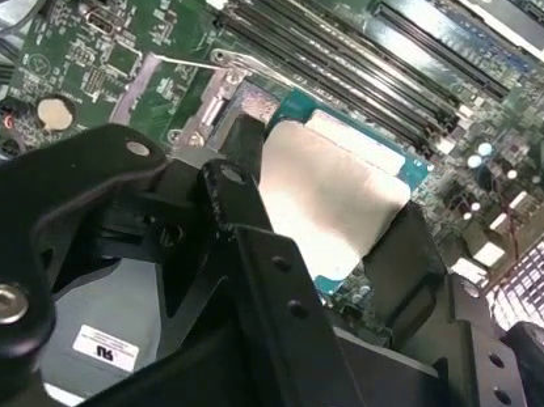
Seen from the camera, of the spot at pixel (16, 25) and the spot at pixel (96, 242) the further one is the spot at pixel (16, 25).
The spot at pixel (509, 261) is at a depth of 31.5 cm.
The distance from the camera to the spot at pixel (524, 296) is 29.0 cm.
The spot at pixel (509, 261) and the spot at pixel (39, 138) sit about 30.0 cm from each other.
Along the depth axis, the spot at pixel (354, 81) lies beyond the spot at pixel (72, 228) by 20.6 cm.
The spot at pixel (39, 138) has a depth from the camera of 32.3 cm.
